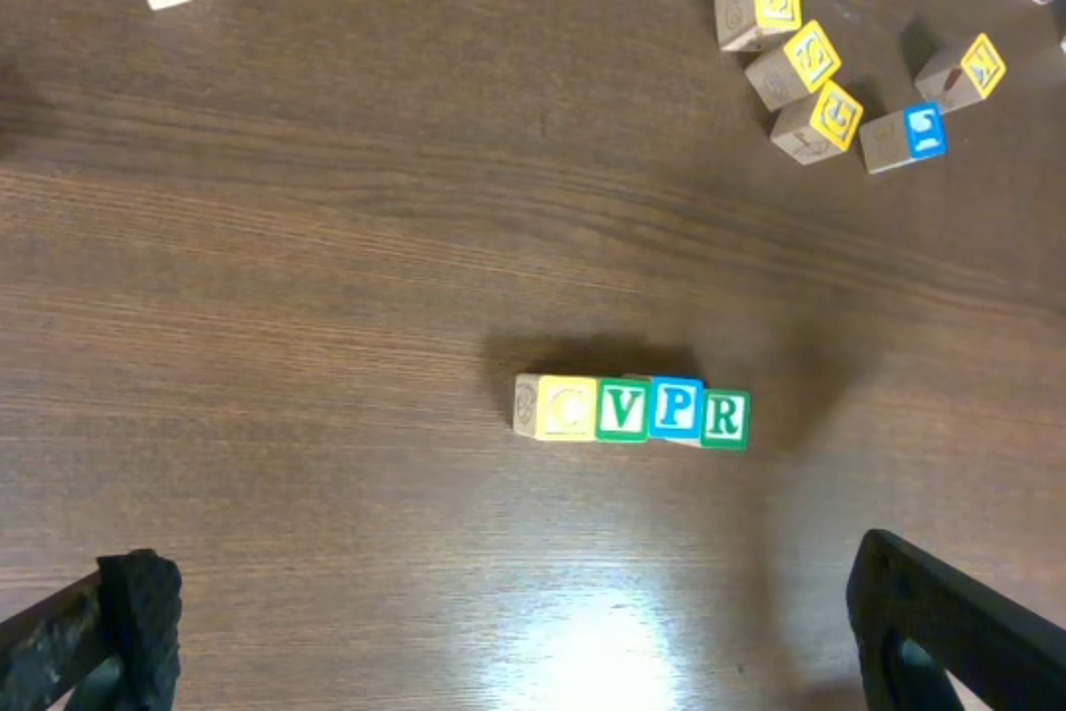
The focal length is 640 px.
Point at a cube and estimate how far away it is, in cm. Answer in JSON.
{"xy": [964, 70], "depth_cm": 39.1}
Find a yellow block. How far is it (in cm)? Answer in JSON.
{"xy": [837, 111], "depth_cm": 35.8}
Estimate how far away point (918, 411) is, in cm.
42.3
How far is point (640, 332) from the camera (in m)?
0.349
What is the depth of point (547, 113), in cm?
33.1
